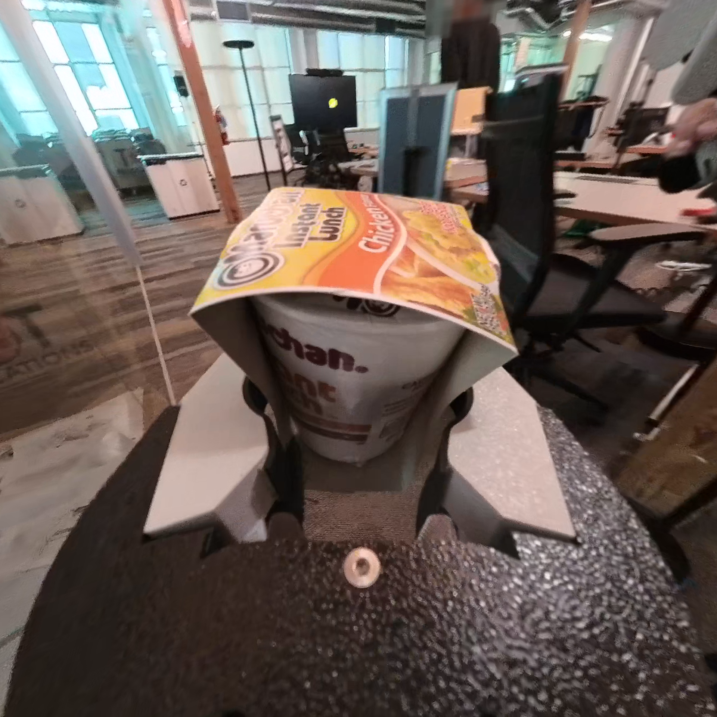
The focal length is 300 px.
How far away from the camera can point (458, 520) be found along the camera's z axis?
7.1 cm

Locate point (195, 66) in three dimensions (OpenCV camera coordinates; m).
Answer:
(-1.766, -3.170, 3.267)

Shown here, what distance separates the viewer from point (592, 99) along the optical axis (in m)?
3.686

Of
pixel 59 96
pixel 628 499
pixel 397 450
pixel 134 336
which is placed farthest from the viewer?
pixel 59 96

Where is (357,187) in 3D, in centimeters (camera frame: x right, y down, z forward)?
(-0.8, -243.2, 427.3)

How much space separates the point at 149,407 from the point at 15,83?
3.262 m

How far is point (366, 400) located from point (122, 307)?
9.551 ft

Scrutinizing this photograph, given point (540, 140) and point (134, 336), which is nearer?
point (540, 140)

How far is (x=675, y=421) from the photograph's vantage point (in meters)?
0.830

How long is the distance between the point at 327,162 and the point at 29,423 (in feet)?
14.310

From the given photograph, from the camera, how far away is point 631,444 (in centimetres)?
116.0

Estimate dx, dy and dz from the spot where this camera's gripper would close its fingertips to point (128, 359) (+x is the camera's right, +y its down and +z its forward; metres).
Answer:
(-1.155, 0.018, 1.359)

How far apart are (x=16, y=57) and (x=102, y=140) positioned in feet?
11.259

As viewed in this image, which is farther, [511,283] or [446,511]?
[511,283]

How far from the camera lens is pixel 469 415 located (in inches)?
3.34

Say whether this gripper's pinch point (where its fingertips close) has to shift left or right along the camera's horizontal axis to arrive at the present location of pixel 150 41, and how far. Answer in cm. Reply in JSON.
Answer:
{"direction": "left", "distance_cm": 314.0}

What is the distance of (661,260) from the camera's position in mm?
2513

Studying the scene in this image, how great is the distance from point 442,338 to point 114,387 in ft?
5.536

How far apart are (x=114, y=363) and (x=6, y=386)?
35.2 centimetres

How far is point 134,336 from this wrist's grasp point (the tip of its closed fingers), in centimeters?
236.5

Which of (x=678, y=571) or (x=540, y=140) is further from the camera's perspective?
(x=678, y=571)

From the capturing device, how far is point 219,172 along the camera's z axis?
384.9 cm

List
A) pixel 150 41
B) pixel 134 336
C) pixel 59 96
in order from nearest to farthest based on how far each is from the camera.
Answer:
pixel 134 336
pixel 59 96
pixel 150 41

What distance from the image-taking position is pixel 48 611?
4.8 cm

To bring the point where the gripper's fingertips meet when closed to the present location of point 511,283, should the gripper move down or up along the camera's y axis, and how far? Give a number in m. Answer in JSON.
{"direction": "up", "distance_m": 0.225}

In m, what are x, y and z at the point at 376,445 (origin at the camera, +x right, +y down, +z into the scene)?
(0.008, 0.039, 0.135)

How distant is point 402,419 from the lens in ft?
0.405
